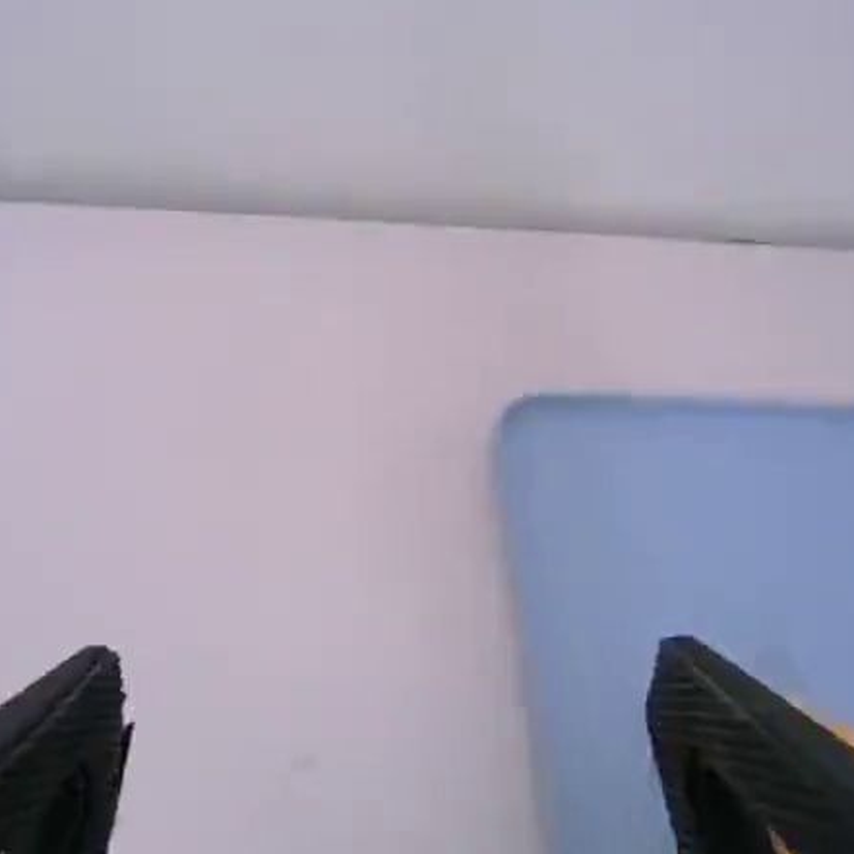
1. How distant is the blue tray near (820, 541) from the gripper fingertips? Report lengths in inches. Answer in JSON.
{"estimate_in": 13.9}
